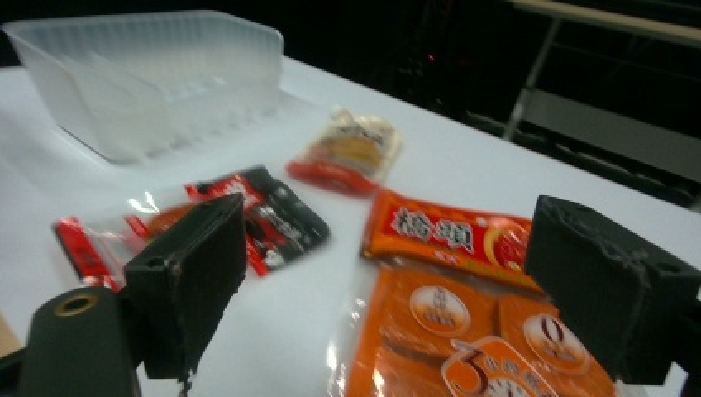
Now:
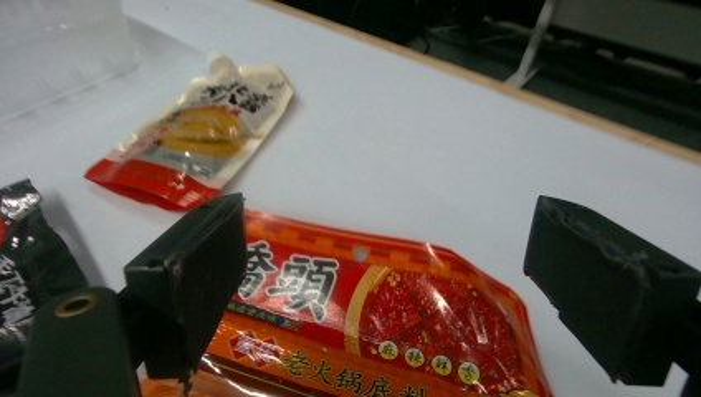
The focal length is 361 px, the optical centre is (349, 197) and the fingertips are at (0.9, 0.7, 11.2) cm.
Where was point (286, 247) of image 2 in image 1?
[435, 216]
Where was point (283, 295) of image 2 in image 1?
[444, 238]
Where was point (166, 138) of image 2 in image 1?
[335, 151]
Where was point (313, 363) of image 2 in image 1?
[478, 267]
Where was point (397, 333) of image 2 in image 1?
[516, 259]
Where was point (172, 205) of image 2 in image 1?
[353, 190]
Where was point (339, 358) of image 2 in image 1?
[490, 266]
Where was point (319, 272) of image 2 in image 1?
[460, 228]
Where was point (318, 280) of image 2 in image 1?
[461, 232]
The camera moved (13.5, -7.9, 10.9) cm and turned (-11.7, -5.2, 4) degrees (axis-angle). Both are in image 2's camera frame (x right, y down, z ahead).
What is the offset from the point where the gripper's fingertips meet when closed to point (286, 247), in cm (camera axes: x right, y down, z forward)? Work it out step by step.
Same point in image 1: (435, 216)
Lens distortion: small
With the camera's turn undone = (435, 216) rotated by (11.7, 5.2, -4) degrees = (470, 134)
Disparity in x = 470 − 286 = 184 px
Pixels from centre = 470 − 349 = 121 px
Depth = (focal length × move right − pixels from centre × move ahead) ÷ disparity = (361 × 13.5 − 121 × 10.9) ÷ 184 = (4873.5 − 1318.9) ÷ 184 = 3554.6 ÷ 184 = 19.3 cm
Right of the camera = (x − centre x) × depth ÷ focal length = (286 − 349) × 19.3 ÷ 361 = -3.4 cm
Down from the camera = (y − centre y) × depth ÷ focal length = (247 − 197) × 19.3 ÷ 361 = 2.7 cm
Offset = (right, down, depth) − fingertips = (-3.4, 2.7, 19.3) − (0.9, 0.7, 11.2) = (-4.3, 2.0, 8.1) cm
Would the fingertips close on that exact spot? no
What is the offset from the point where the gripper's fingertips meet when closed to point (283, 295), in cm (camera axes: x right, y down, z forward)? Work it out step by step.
Same point in image 1: (444, 238)
Lens distortion: small
With the camera's turn undone = (444, 238) rotated by (11.7, 5.2, -4) degrees = (480, 156)
Disparity in x = 480 − 283 = 197 px
Pixels from centre = 480 − 349 = 131 px
Depth = (focal length × move right − pixels from centre × move ahead) ÷ disparity = (361 × 13.5 − 131 × 10.9) ÷ 197 = (4873.5 − 1427.9) ÷ 197 = 3445.6 ÷ 197 = 17.5 cm
Right of the camera = (x − centre x) × depth ÷ focal length = (283 − 349) × 17.5 ÷ 361 = -3.2 cm
Down from the camera = (y − centre y) × depth ÷ focal length = (295 − 197) × 17.5 ÷ 361 = 4.8 cm
Offset = (right, down, depth) − fingertips = (-3.2, 4.8, 17.5) − (0.9, 0.7, 11.2) = (-4.1, 4.1, 6.3) cm
Would the fingertips close on that exact spot? no
